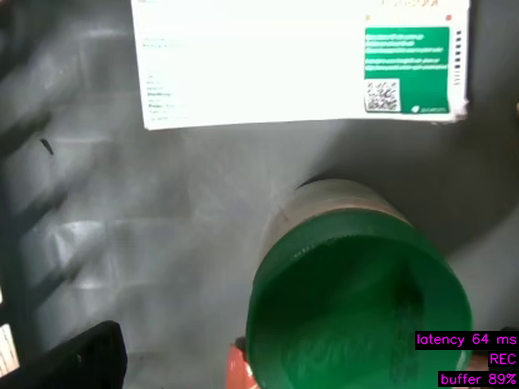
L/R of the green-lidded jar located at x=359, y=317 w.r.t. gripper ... right
